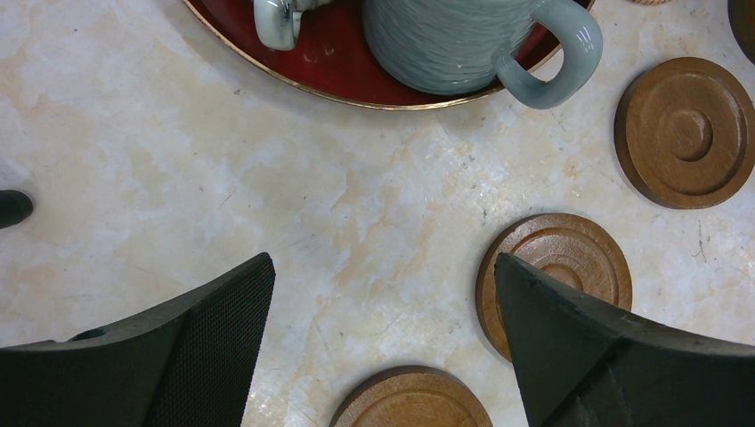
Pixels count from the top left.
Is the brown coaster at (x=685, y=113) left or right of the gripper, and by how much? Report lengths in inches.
Right by 8.6 in.
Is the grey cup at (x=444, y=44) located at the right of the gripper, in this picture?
Yes.
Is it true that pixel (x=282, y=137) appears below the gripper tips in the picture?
No.
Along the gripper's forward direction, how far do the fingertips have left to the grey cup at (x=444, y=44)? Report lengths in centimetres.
Roughly 10.4 cm.
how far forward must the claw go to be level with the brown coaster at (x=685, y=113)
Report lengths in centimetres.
Roughly 15.4 cm.
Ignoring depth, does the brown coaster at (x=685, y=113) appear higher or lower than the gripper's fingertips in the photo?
Higher.
